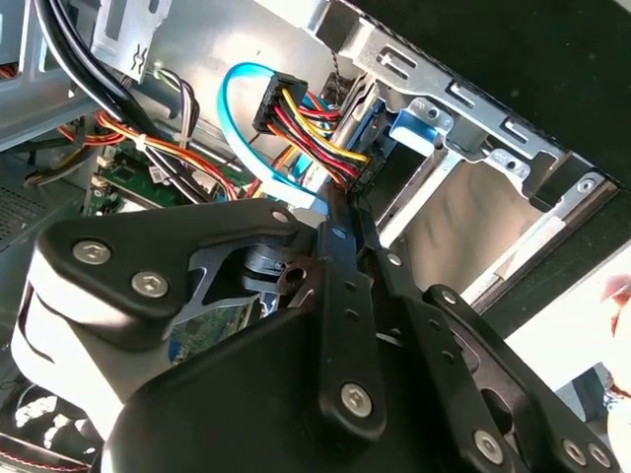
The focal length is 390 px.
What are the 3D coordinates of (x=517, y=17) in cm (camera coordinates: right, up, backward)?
(5.5, 5.9, -10.6)

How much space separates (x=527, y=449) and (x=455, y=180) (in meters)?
0.23

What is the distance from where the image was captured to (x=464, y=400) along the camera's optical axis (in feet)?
0.25

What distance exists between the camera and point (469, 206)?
0.24 m

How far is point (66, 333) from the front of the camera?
71 millimetres

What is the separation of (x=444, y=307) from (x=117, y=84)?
19.3 cm

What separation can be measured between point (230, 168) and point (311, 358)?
26.5 cm

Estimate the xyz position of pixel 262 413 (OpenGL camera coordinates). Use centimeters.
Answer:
(-0.9, -2.9, -6.4)

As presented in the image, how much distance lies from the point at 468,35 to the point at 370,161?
5.5 cm

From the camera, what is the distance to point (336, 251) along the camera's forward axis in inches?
4.58

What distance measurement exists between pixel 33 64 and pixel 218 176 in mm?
106

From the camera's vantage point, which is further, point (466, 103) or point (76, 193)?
point (76, 193)

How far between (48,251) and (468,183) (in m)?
0.24

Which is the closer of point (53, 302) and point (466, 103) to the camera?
point (53, 302)

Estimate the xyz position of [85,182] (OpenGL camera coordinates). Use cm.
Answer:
(-20.4, 4.6, -34.4)

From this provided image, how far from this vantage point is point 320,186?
163mm

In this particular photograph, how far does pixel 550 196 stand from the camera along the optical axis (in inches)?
5.37

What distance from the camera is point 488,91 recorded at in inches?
4.56

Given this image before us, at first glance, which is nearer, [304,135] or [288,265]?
[288,265]

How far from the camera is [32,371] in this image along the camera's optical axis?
0.08 metres

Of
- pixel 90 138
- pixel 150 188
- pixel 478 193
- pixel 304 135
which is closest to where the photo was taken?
pixel 304 135

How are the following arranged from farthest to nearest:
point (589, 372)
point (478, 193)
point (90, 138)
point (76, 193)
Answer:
point (589, 372)
point (76, 193)
point (90, 138)
point (478, 193)

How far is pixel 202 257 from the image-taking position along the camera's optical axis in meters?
0.09
